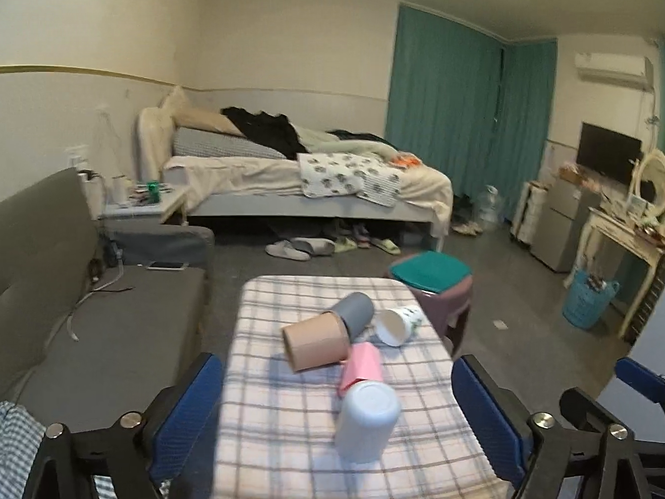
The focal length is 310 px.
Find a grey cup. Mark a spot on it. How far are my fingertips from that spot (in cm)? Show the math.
Where the fingertips would meet: pixel (335, 352), depth ≈ 13.1 cm
Grey cup: pixel (357, 310), depth ≈ 54.6 cm
Ahead = object depth - fingertip depth = 54.6 - 13.1 = 41.5 cm
Right of the fingertips ≈ 3.9 cm
Down from the fingertips ≈ 3.2 cm
Straight-line distance = √(ahead² + right² + down²) = √(41.5² + 3.9² + 3.2²) = 41.8 cm
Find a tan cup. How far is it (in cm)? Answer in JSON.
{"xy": [315, 341], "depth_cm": 45.2}
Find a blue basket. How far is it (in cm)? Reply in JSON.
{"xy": [582, 308], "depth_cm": 146.7}
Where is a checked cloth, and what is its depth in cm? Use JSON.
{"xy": [282, 484], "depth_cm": 30.0}
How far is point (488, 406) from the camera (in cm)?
8.1
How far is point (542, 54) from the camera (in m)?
2.280
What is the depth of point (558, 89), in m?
2.219
